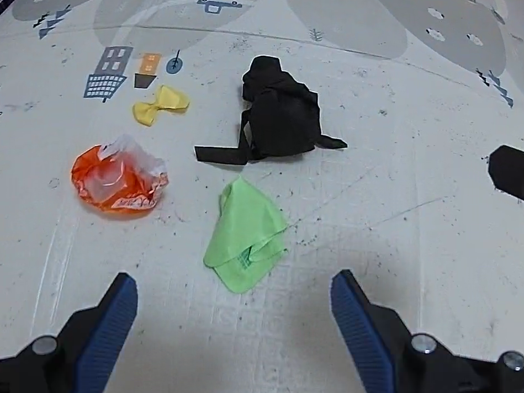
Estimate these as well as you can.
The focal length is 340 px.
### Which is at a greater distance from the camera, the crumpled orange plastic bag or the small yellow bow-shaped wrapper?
The small yellow bow-shaped wrapper.

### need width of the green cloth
9.1cm.

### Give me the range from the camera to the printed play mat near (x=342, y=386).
28.1cm.

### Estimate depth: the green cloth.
32.7cm.

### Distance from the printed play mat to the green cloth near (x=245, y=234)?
18.3cm.

